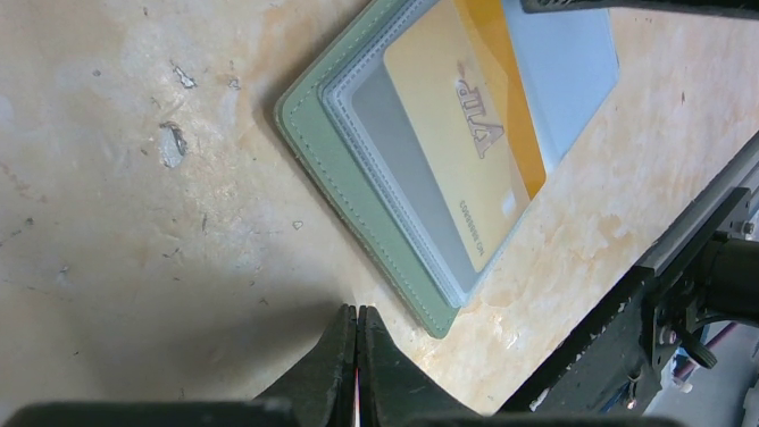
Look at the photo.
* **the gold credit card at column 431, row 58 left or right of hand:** right
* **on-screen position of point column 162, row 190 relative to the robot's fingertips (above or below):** above
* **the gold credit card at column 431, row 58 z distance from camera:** 14 cm
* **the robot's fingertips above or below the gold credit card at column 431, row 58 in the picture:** below
